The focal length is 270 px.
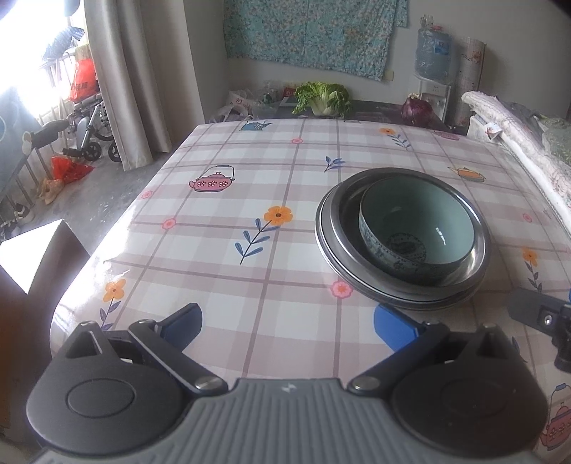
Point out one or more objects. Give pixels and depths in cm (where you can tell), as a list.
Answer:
- table [249, 171]: 41.7 cm
- cabbage [323, 98]: 65.0 cm
- dark chair [32, 271]
- pale green ceramic bowl [417, 228]: 26.8 cm
- purple onion [417, 110]: 60.8 cm

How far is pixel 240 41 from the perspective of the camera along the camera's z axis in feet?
5.34

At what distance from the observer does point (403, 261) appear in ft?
0.65

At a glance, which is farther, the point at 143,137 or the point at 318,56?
the point at 318,56

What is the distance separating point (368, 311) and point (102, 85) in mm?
1681

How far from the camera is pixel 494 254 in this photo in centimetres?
27.3

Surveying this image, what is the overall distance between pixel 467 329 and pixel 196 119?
6.152 ft

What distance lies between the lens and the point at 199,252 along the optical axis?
304 mm

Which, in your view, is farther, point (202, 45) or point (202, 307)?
point (202, 45)

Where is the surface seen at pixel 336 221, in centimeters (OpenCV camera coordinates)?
(4.5, -2.1, 24.6)

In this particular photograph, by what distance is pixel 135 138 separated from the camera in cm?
132.5

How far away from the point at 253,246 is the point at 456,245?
0.723 feet

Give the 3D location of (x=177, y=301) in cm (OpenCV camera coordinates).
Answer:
(-11.5, 6.0, 25.7)

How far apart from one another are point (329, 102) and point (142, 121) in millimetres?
1303

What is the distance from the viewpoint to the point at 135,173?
143.2 cm

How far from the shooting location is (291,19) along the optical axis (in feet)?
4.80

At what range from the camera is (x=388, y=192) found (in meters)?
0.26

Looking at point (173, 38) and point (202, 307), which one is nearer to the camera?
point (202, 307)
